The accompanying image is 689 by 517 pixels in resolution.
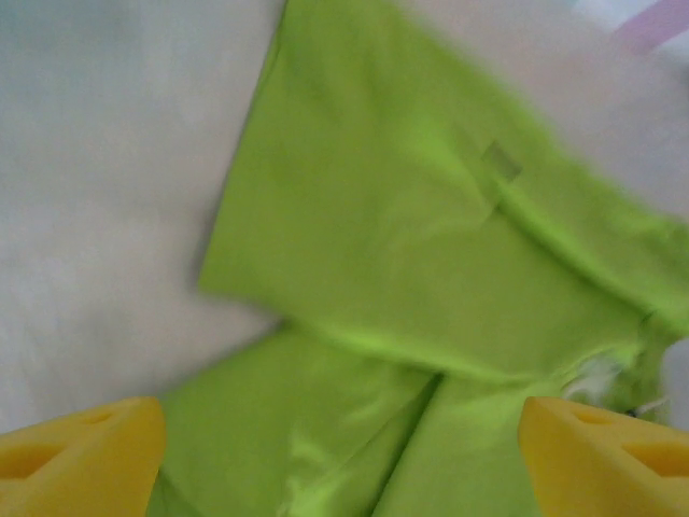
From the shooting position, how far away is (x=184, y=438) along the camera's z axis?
0.217 meters

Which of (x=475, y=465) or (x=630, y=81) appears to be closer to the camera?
(x=475, y=465)

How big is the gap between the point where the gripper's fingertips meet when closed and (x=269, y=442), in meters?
0.164

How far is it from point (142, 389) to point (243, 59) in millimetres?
218

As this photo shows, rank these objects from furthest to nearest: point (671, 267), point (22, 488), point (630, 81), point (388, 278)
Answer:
point (630, 81), point (671, 267), point (388, 278), point (22, 488)

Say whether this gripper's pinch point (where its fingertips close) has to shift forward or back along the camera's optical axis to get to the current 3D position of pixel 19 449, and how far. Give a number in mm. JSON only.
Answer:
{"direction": "back", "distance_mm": 23}

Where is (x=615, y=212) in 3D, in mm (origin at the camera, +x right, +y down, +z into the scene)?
(283, -48, 428)

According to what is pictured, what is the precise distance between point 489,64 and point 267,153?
0.274 m

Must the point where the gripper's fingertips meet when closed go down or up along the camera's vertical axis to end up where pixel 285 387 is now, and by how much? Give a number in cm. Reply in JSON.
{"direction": "down", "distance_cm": 4.0}

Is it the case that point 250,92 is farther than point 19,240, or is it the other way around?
point 250,92

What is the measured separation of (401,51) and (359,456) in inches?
11.73

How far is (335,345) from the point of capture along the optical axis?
267 mm

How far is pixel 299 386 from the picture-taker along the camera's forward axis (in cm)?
25.3

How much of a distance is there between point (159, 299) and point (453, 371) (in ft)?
0.641

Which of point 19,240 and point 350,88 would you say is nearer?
point 19,240

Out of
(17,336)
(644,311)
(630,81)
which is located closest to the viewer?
(17,336)

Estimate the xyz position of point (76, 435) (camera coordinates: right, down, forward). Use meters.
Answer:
(-0.045, 0.030, 0.072)

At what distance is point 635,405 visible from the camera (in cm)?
40.7

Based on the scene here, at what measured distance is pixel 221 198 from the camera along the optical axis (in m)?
0.264

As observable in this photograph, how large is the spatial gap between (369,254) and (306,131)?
93mm

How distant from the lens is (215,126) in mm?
269

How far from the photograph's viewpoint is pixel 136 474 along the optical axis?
82 millimetres

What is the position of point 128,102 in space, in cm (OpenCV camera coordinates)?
(-12.2, -9.2, 24.5)

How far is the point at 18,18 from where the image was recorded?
0.224 m

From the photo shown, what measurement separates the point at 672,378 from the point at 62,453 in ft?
1.636

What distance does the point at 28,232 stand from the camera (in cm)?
21.2

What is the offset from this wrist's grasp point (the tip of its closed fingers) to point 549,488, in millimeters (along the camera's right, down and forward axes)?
(41, 10, -10)
